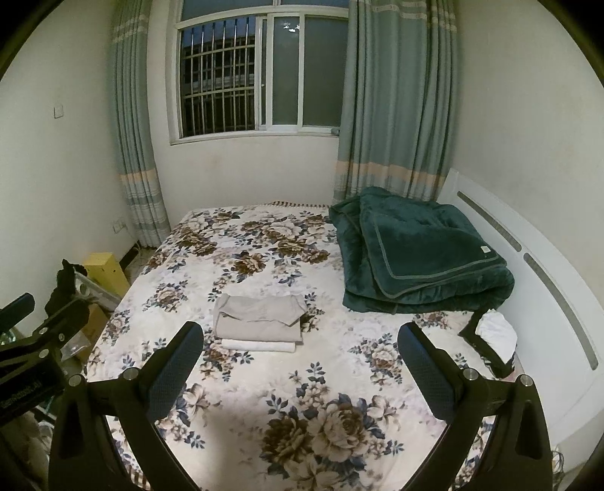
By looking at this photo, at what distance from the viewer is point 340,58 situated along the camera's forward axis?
1249mm

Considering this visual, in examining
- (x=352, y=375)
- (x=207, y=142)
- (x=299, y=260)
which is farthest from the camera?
(x=207, y=142)

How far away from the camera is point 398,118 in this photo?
1.303 metres

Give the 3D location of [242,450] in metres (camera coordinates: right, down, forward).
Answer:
(-0.160, 0.534, 0.450)

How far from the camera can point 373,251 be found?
0.835 metres

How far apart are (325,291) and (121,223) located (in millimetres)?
1956

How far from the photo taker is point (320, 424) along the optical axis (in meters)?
0.536

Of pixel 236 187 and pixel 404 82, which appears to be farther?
pixel 236 187

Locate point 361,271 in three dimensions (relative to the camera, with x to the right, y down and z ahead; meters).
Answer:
(0.223, 0.065, 0.856)

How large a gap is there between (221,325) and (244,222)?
80.1 centimetres

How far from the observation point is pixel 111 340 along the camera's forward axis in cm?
67.2

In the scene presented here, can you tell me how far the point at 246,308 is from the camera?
31.36 inches

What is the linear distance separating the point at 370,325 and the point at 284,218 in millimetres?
857

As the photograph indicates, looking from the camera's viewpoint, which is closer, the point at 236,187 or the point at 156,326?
the point at 156,326

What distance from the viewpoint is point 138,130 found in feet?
4.320

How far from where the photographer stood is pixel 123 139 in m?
1.318

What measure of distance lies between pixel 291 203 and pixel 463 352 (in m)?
1.408
